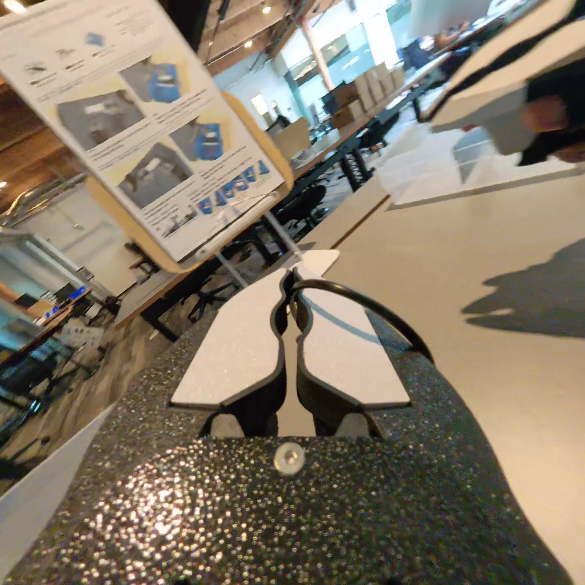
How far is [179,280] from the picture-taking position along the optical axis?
158.0cm

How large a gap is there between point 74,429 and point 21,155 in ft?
17.225

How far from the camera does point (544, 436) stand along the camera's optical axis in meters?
0.170

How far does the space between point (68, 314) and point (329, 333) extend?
4780mm

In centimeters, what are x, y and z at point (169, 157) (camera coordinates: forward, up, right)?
(46.0, 25.3, -23.0)

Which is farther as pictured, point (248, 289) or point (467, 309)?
point (467, 309)

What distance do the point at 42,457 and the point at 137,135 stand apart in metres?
3.280

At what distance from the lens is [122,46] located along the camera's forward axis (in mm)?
429

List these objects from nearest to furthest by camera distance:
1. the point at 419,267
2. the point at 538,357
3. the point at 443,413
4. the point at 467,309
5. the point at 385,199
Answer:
the point at 443,413 < the point at 538,357 < the point at 467,309 < the point at 419,267 < the point at 385,199

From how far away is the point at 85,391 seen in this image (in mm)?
3004

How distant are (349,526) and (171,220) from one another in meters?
0.519

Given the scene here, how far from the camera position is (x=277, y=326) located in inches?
3.87

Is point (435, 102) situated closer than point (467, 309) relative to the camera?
Yes

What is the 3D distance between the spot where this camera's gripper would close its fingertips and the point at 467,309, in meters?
0.236

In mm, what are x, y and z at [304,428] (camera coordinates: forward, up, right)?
(269, -150, 14)

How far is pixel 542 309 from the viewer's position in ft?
0.761

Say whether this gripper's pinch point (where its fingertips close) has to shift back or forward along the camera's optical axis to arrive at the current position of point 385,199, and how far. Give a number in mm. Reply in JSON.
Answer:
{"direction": "forward", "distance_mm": 470}

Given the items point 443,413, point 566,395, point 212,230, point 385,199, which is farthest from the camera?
point 385,199

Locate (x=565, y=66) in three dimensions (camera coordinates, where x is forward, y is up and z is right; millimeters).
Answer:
(135, 124, 150)

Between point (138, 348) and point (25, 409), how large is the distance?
6.338 feet

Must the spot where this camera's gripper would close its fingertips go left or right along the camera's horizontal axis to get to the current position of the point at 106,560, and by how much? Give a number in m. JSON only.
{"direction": "left", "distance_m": 0.028}

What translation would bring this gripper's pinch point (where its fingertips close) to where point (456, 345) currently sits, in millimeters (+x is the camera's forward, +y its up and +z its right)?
(107, -65, 167)

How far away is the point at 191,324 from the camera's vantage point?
281.0cm

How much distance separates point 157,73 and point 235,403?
2.035 feet

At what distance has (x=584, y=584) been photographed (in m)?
0.125

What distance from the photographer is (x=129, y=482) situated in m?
0.045
